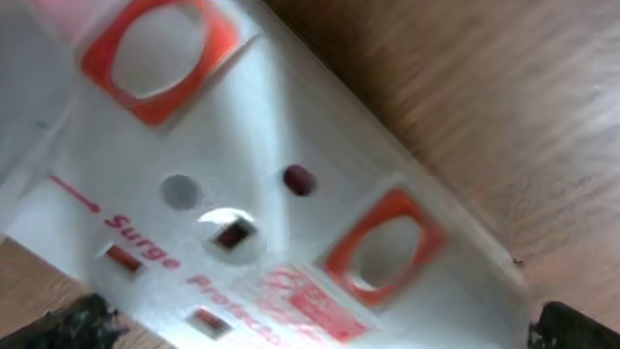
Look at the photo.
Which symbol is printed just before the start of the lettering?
It is a thin arrow.

What is the distance between the camera and the point at (593, 101) (cm)? Digits only.
9.3

Camera-to-spot located at (280, 188) range (cm)? Digits only.
8.0

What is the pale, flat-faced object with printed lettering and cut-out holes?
It looks like a surge protector, possibly still in its packaging.

Is the camera more than 10 cm away from the point at (91, 192)? Yes or no?
no

Estimate the camera's range to the point at (116, 262). (in cm) Digits only.
9.2

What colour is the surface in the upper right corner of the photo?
The surface there is brown.

